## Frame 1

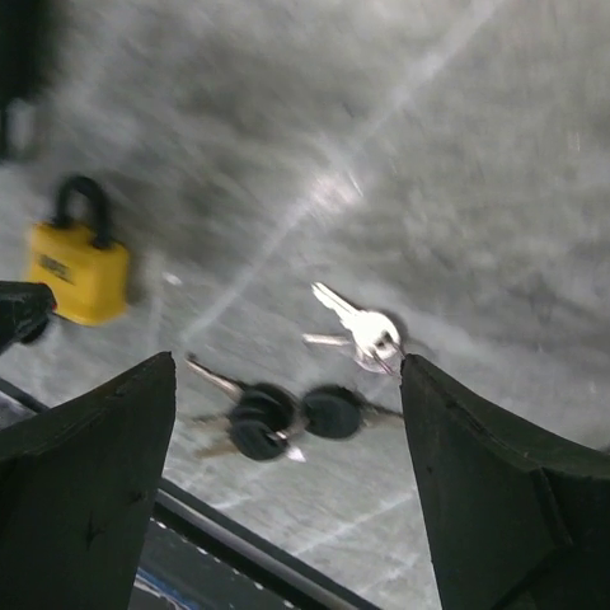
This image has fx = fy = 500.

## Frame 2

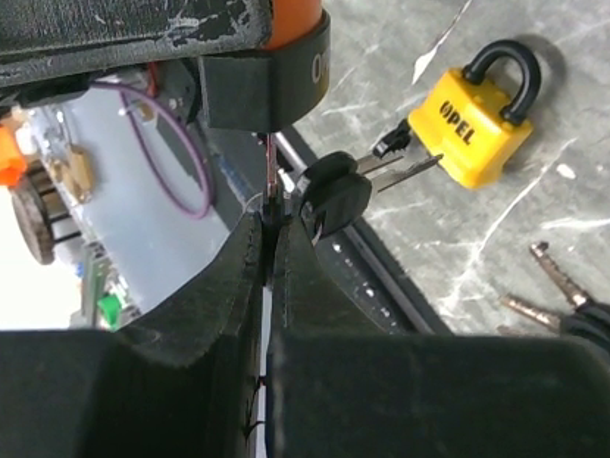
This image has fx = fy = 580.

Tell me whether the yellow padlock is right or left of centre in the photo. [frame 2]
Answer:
right
